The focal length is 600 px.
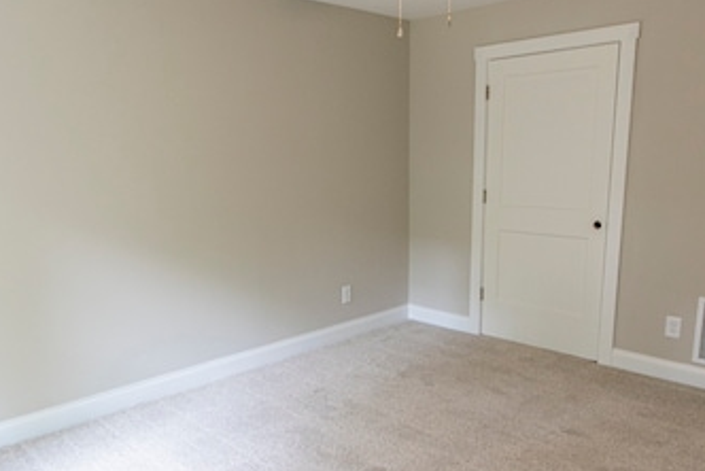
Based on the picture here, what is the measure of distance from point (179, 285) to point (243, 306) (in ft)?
1.57

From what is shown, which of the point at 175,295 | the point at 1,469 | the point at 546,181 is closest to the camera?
the point at 1,469

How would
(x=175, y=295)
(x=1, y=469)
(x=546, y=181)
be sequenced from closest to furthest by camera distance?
(x=1, y=469), (x=175, y=295), (x=546, y=181)

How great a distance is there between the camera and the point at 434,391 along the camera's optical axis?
11.2ft

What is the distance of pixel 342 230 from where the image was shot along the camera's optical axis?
4.28 meters

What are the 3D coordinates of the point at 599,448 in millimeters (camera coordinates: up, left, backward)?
(-988, -1132, -2742)

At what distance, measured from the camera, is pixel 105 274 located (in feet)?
10.0

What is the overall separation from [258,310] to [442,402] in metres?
1.30

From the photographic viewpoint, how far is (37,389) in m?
2.85

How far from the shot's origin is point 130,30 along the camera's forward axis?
307 cm

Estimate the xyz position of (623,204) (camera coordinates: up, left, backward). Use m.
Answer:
(0.17, -1.62, -3.68)

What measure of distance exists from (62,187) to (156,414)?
4.13 ft

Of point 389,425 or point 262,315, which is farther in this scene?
point 262,315

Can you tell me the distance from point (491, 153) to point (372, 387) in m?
1.86

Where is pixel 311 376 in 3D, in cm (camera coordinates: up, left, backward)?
(-88, 26, -365)

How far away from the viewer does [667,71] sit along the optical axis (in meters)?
3.44

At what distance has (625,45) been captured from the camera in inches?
141

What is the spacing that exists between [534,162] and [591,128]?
0.42 m

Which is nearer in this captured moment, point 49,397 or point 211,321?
point 49,397

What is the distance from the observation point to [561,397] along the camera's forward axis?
3.32 metres

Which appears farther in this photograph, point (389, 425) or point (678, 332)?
point (678, 332)

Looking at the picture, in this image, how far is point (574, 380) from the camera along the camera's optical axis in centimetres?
356

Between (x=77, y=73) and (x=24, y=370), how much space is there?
4.76ft
